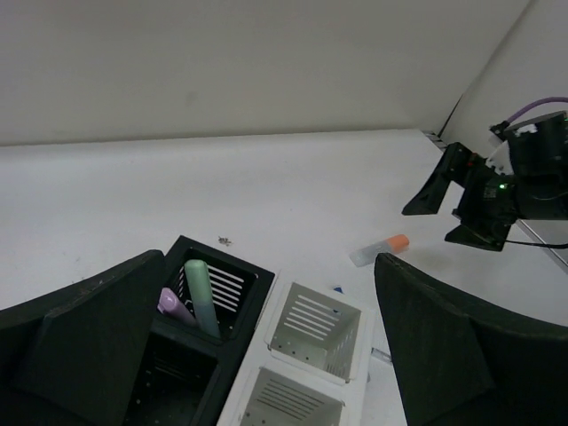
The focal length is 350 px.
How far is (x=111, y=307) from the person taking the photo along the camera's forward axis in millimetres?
104

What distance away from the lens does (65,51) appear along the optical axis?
0.50 m

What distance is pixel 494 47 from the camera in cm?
82.0

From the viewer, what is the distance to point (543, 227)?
773 mm

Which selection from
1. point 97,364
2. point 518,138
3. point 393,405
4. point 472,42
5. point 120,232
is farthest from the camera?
point 472,42

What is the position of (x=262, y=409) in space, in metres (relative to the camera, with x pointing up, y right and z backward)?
(-0.196, -0.018, -0.353)

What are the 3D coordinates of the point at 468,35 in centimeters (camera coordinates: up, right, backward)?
(41.0, 42.0, -76.5)

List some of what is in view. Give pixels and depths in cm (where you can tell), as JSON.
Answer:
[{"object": "green highlighter", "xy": [201, 297], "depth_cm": 34.6}, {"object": "white slatted box", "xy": [271, 344]}, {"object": "black box", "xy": [258, 284], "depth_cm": 33.7}]

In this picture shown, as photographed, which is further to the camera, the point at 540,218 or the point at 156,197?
the point at 156,197

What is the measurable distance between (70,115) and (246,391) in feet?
1.76

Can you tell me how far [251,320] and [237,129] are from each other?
0.50 metres

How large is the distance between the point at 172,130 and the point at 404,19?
1.648ft

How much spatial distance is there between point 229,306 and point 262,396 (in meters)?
0.11

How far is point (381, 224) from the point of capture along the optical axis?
0.63 metres

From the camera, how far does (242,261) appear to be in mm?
351

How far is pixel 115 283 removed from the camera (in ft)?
0.35

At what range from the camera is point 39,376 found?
0.07 m

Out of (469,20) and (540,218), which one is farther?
(469,20)
